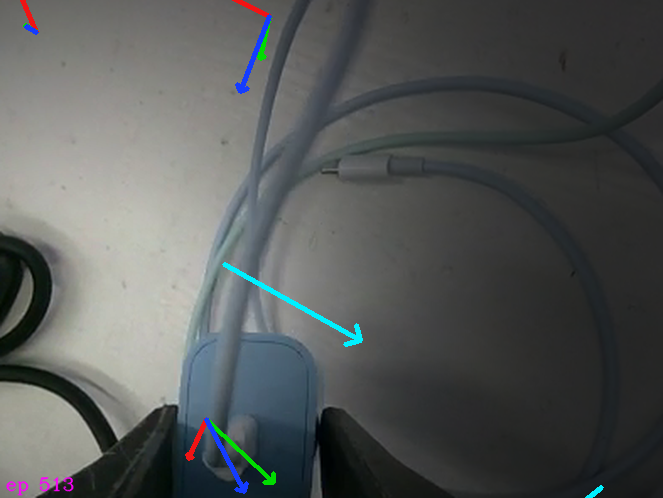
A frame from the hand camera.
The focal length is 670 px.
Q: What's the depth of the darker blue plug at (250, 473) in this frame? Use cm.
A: 13.7 centimetres
